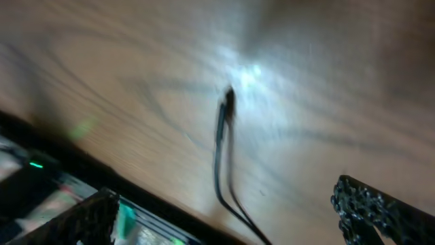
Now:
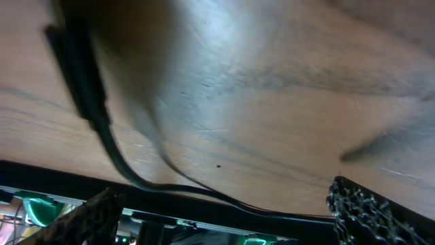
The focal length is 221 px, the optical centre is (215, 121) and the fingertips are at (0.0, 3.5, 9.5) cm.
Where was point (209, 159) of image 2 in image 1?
[257, 186]
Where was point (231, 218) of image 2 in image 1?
out of view
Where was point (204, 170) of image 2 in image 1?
[252, 197]
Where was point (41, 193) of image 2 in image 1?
[132, 204]
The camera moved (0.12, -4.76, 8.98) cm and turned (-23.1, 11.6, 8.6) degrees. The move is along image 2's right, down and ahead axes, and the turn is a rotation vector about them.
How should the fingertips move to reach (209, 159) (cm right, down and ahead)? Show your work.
Match in image 1: (257, 186)
Lens distortion: small
Without the rotation = (257, 186) rotated by (23.1, -11.6, -8.6) degrees = (213, 91)
Shift in y = 91 − 159 = -68 px
Pixels from centre = 91 − 121 = -30 px
Depth = (focal length × move down − pixels from centre × move ahead) ÷ shift = (221 × (-4.76) − (-30) × 8.98) ÷ (-68) = (-1051.96 − (-269.4)) ÷ (-68) = -782.56 ÷ (-68) = 11.5 cm
Right of the camera = (x − centre x) × depth ÷ focal length = (209 − 215) × 11.5 ÷ 221 = -0.3 cm
Down from the camera = (y − centre y) × depth ÷ focal length = (159 − 121) × 11.5 ÷ 221 = 2.0 cm
From the fingertips = (right, down, depth) − fingertips = (-0.3, 2.0, 11.5) − (0.0, 3.5, 9.5) = (-0.3, -1.5, 2.0) cm
If I closed now, would that point be between the fingertips? no
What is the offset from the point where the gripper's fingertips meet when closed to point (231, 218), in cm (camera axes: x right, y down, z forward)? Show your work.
Match in image 1: out of view, so can't triangulate
Estimated depth ≈ 21.4 cm
Right of the camera = (x − centre x) × depth ÷ focal length = (231 − 215) × 21.4 ÷ 221 = 1.5 cm
Down from the camera = (y − centre y) × depth ÷ focal length = (218 − 121) × 21.4 ÷ 221 = 9.4 cm
From the fingertips = (right, down, depth) − fingertips = (1.5, 9.4, 21.4) − (0.0, 3.5, 9.5) = (1.5, 5.9, 11.9) cm
If I closed now, would that point be between the fingertips? no
